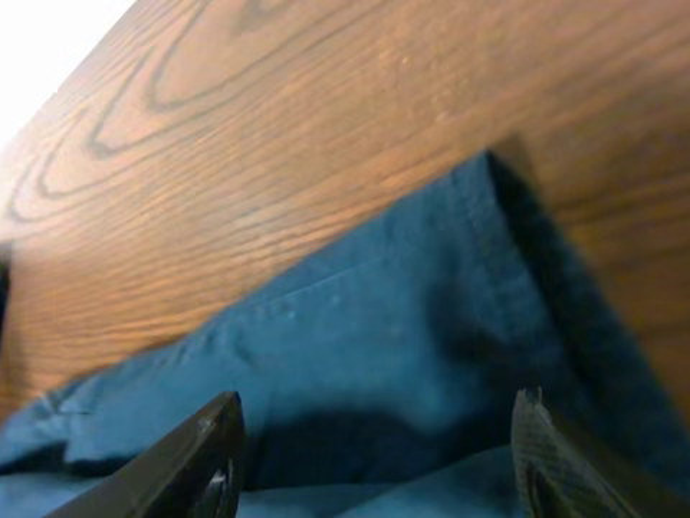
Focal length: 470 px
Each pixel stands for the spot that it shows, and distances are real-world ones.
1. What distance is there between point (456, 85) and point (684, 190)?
Around 8.0 centimeters.
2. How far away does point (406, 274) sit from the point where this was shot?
Maybe 15.4 centimeters.
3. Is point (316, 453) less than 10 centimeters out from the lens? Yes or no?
no
